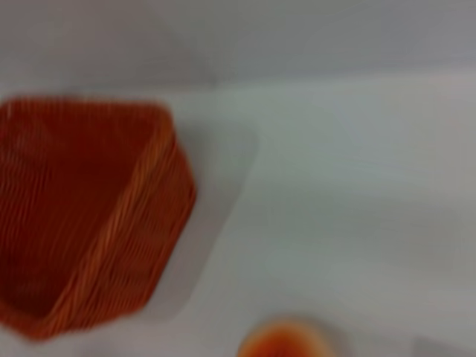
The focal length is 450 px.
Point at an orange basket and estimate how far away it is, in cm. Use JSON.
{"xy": [98, 189], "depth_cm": 51.0}
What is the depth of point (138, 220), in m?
0.357
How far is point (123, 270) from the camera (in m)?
0.352
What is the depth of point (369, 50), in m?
0.401
